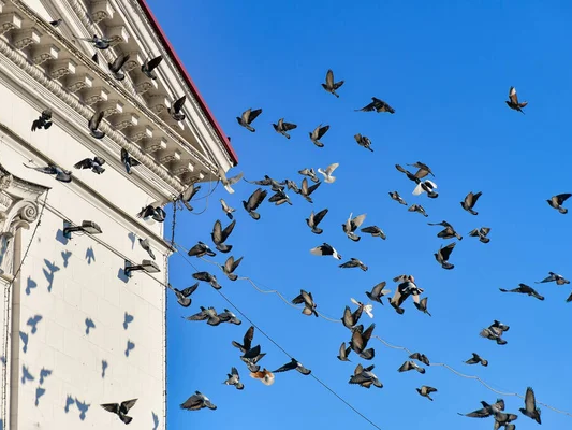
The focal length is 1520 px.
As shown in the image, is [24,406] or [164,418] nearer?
[24,406]

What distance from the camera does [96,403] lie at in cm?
2105

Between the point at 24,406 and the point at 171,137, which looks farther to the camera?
the point at 171,137

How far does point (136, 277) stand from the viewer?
23035 millimetres

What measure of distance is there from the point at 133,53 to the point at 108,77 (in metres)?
1.24

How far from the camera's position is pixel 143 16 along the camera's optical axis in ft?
75.2

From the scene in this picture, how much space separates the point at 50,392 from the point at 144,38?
19.5 ft

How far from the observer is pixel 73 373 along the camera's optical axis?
20.6 metres

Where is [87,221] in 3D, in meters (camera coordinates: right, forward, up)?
(-2.77, 21.15, -0.10)

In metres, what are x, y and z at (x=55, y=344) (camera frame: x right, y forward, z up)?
(-3.08, 20.24, -1.72)

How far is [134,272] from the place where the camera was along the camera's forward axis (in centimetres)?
2294

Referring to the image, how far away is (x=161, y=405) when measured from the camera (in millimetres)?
23047

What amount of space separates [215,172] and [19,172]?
5.53 m

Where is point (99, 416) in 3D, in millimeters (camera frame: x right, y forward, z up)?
(-2591, 21069, -2792)

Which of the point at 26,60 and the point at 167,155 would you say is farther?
the point at 167,155

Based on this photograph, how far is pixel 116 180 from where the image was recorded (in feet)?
75.3

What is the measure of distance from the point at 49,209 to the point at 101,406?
9.36 feet

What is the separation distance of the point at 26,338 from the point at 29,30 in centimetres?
404

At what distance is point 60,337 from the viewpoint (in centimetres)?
2043

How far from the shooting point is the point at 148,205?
75.8 ft

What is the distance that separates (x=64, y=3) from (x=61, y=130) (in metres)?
1.85
